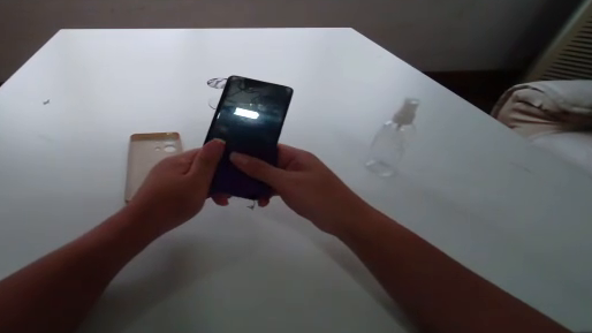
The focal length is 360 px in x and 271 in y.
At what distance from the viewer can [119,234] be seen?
30.5cm

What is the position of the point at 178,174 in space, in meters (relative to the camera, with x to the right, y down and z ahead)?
(-0.109, 0.014, 0.335)

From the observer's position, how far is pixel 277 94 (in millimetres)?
387

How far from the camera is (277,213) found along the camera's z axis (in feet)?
1.47

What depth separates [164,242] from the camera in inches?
14.91

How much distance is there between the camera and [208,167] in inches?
13.86

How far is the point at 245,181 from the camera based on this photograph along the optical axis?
38.1 cm

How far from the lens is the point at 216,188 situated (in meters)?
0.37

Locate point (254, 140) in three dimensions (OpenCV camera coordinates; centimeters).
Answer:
(-4.2, -3.3, 37.2)

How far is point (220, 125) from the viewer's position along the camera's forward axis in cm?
36.4

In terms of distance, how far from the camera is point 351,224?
0.36 meters

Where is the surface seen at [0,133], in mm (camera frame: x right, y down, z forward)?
(-475, -56, 485)
